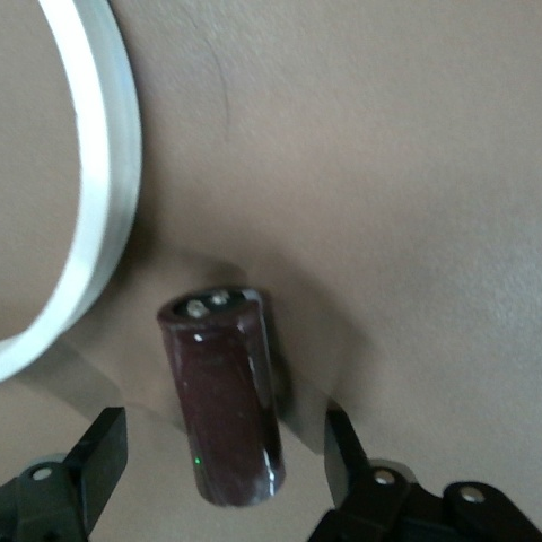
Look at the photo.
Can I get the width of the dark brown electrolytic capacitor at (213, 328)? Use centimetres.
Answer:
roughly 2.5 cm
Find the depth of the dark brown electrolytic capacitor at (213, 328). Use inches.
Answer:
roughly 4.4 in
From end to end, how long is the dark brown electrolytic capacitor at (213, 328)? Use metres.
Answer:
roughly 0.063 m
